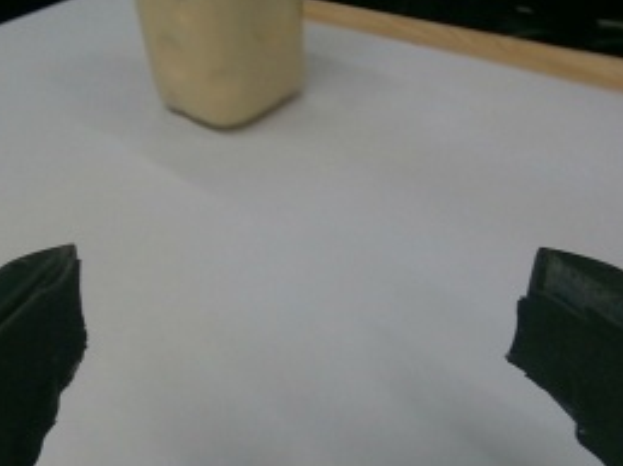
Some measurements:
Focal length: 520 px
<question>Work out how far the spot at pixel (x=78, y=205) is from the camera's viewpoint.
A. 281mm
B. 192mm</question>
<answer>A.</answer>
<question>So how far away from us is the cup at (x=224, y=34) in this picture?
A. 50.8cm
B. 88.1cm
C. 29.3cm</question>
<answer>C.</answer>
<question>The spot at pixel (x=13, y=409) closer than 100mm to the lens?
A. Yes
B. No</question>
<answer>A.</answer>
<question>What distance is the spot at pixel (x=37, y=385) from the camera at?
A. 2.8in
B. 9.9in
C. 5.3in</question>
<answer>A.</answer>
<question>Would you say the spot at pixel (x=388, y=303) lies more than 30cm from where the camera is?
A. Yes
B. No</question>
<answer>B.</answer>
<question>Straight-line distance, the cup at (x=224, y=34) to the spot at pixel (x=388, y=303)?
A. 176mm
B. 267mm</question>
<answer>A.</answer>
